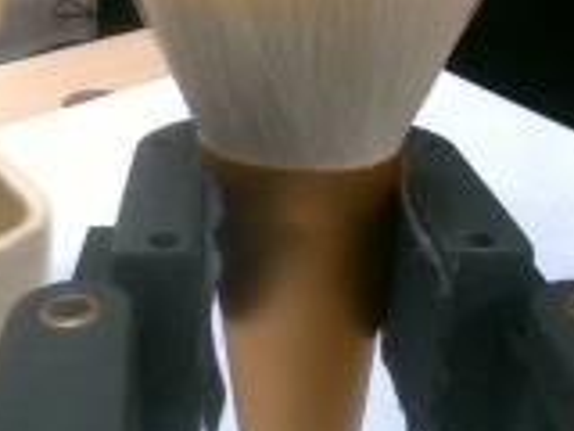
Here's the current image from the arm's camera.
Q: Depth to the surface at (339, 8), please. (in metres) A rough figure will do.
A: 0.07 m
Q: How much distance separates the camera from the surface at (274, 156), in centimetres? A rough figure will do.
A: 8 cm
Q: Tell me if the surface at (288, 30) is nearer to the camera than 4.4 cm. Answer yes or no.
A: no
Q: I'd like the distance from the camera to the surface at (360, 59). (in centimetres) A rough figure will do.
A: 8 cm
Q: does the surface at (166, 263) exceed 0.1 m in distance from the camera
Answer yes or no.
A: no
